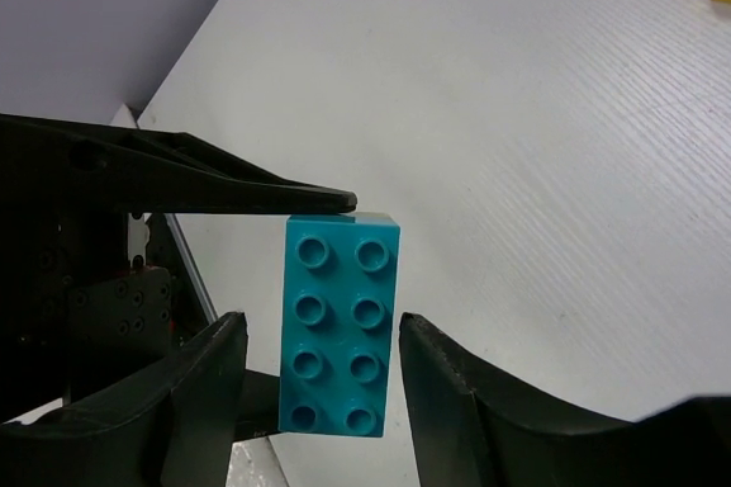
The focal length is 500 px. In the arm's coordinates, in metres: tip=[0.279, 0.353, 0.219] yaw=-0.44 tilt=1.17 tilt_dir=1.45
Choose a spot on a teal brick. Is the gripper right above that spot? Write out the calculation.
Teal brick: at (341, 325)
Spot straight below the gripper: (321, 322)
Error right in the picture ≈ 0.011 m
Error up in the picture ≈ -0.002 m
Picture right, in the arm's axes = (cos(yaw), sin(yaw)) = (cos(-0.44), sin(-0.44)) = (0.905, -0.426)
Picture up, in the arm's axes = (-sin(yaw), cos(yaw)) = (0.426, 0.905)
Move = error right × picture right + error up × picture up = 0.011 × (0.905, -0.426) + (-0.002) × (0.426, 0.905) = (0.009, -0.006) m
Target = tip + move = (0.279, 0.353) + (0.009, -0.006) = (0.288, 0.347) m
Length of the move = √(0.009² + (-0.006)²) = 0.011 m
Lined up (within 0.02 m)? 0.011 < 0.02, so yes
